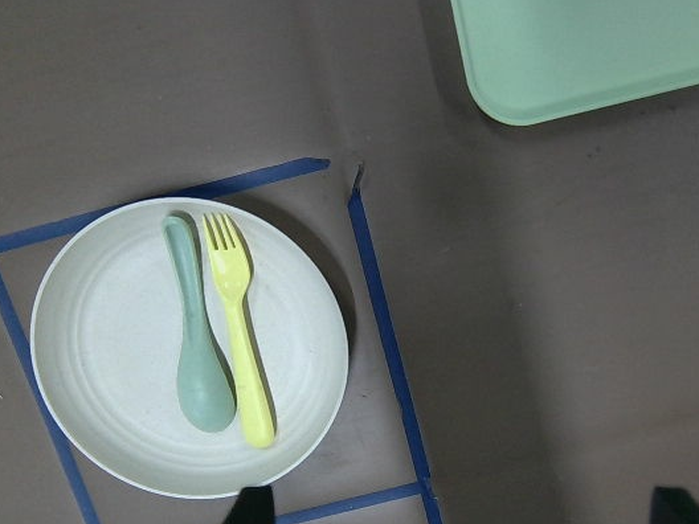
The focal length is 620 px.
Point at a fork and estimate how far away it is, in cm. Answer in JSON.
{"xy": [238, 344], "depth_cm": 41.0}
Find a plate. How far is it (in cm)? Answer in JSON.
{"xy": [103, 361], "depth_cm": 42.0}
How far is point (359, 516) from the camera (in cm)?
45.6
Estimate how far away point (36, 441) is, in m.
0.43
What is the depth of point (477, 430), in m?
0.44
